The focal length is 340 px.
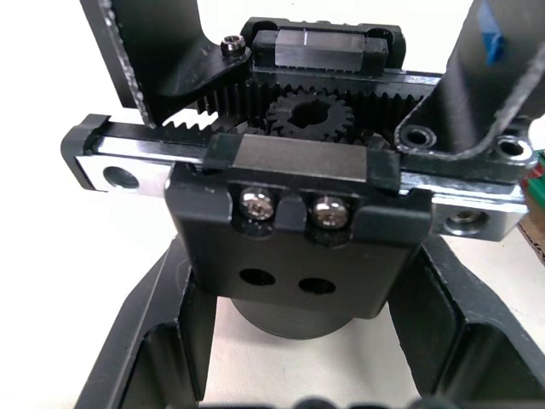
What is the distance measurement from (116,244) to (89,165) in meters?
0.06

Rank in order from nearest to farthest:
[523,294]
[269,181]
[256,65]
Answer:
[269,181] < [256,65] < [523,294]

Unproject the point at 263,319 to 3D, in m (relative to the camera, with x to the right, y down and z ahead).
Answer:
(-0.002, 0.032, 0.092)

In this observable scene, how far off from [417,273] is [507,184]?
24 mm

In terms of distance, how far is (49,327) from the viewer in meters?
0.10

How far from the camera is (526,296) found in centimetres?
10.4

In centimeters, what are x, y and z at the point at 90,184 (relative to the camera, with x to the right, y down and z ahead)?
(-3.6, -0.4, 6.7)

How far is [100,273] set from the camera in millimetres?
108

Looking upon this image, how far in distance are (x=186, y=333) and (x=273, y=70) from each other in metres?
0.06

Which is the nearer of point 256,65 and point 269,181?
point 269,181

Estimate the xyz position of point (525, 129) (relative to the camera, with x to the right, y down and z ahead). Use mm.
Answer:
(45, -13, 59)

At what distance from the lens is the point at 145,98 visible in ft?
0.20

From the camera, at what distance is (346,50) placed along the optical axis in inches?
2.75

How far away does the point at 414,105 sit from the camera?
6.9cm

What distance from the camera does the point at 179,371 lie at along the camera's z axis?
0.207 feet

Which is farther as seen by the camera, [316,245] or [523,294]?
[523,294]

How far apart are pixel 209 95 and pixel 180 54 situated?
10 mm

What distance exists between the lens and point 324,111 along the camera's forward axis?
2.69 inches

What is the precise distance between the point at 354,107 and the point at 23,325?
0.11 m

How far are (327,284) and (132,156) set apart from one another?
43 millimetres

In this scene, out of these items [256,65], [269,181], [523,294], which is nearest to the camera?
[269,181]

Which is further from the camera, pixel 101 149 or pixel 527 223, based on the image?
pixel 527 223

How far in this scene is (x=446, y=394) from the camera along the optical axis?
64 millimetres
